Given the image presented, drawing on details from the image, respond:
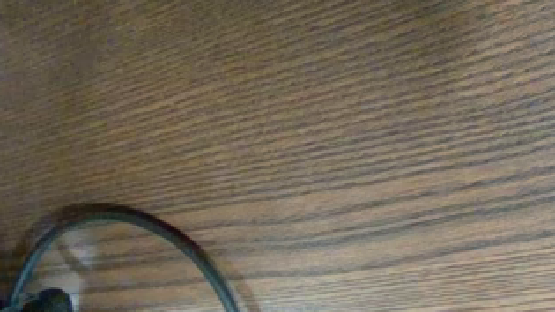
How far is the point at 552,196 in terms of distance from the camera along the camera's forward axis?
14.7cm

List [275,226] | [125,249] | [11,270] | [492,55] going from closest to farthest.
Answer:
[492,55]
[275,226]
[125,249]
[11,270]

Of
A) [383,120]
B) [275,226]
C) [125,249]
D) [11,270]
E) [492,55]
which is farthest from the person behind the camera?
[11,270]

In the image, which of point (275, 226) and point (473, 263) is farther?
point (275, 226)

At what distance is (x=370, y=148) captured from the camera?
165 mm

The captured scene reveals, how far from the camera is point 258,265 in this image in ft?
0.656

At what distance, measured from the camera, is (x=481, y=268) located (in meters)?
0.164

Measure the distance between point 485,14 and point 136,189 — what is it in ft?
0.437

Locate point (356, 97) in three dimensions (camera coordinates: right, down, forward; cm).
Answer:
(2.3, -1.7, 16.0)

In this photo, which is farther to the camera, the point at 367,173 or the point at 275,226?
the point at 275,226

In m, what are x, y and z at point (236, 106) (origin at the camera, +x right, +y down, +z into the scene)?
(-0.012, -0.015, 0.179)

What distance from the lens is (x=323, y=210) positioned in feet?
0.590

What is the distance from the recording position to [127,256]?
226mm

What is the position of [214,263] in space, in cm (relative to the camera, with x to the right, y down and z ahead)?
(-2.1, 3.7, 20.8)

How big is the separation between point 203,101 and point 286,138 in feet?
0.096

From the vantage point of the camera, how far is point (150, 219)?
8.39 inches

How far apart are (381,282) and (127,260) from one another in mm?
99

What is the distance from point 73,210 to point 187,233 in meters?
0.050

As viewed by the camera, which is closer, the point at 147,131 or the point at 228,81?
the point at 228,81

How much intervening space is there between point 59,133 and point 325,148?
102mm

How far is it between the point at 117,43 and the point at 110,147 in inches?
1.51

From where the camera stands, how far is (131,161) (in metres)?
0.206

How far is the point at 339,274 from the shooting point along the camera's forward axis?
0.614 feet
